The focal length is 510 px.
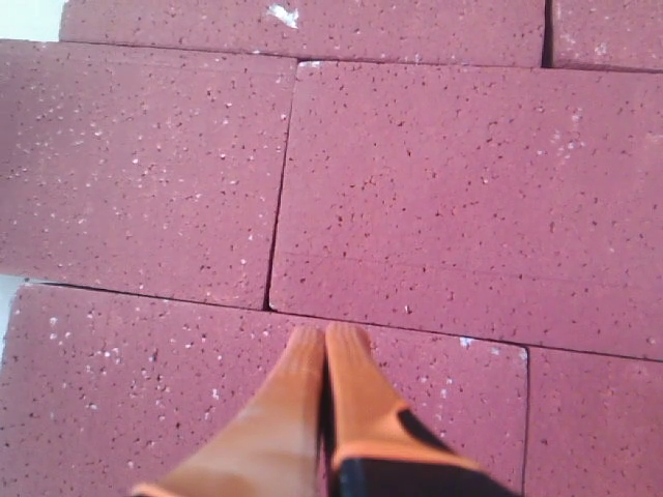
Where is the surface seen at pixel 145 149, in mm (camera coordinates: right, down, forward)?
(-89, -37, 247)

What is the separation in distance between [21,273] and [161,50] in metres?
0.128

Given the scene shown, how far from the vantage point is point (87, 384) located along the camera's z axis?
0.236 metres

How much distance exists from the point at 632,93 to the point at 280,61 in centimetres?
15.5

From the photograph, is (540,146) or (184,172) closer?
(540,146)

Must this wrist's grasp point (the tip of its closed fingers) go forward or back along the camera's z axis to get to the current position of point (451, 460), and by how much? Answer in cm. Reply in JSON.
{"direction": "back", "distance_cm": 5.3}

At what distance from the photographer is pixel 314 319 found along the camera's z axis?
0.225m

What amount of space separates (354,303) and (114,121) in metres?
0.147

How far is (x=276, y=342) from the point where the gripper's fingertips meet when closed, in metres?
0.109

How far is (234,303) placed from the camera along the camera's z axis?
0.758 feet

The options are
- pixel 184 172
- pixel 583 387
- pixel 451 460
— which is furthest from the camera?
pixel 184 172

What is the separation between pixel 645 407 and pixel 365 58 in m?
0.187

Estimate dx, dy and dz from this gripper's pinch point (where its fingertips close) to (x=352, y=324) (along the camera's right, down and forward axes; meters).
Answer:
(0.011, 0.010, 0.102)

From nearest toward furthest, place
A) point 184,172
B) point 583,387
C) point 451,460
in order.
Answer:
point 451,460 < point 583,387 < point 184,172

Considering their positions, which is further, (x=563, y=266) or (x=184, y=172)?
(x=184, y=172)

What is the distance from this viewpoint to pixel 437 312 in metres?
0.217

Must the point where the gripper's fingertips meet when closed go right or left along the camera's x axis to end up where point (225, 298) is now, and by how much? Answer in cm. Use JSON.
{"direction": "left", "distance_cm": 4.7}

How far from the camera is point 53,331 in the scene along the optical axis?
24.1cm

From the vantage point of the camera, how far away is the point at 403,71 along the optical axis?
0.764 feet

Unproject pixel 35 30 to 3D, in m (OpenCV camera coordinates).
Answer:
(-0.151, -0.101, 0.265)

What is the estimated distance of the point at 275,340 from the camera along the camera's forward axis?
225 mm

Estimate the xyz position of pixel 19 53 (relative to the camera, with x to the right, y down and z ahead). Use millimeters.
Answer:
(-159, -89, 264)

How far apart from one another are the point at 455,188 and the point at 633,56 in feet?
0.306

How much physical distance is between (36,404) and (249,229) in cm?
12.8

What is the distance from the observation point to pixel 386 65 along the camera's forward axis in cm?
23.4

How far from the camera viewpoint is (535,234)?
8.49 inches
